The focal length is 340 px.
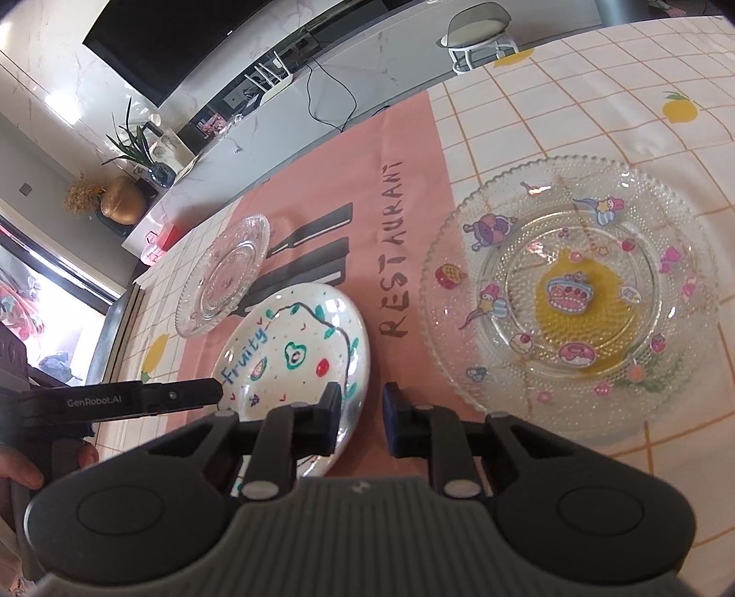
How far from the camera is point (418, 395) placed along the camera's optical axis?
0.156m

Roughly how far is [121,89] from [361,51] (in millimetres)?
1393

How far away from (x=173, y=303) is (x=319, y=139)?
1300 millimetres

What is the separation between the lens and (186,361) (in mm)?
305

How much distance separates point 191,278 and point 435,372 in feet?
1.048

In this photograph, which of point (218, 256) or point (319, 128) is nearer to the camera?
point (218, 256)

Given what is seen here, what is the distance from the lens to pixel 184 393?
0.646 ft

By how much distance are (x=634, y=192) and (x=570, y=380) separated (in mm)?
102

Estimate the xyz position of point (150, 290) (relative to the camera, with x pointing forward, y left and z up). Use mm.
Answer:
(509, 362, 33)

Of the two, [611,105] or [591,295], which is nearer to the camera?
[591,295]

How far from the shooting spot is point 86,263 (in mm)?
1908

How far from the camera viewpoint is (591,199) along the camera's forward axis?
14.0 centimetres

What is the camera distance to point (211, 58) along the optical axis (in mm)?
1264

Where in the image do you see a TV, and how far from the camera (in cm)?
(206, 41), 112.0 cm

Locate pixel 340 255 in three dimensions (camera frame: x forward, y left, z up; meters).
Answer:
(0.241, 0.016, 0.038)

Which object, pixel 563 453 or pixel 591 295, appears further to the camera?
pixel 591 295

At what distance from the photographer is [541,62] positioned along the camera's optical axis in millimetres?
227

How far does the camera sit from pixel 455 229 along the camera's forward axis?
17.8cm
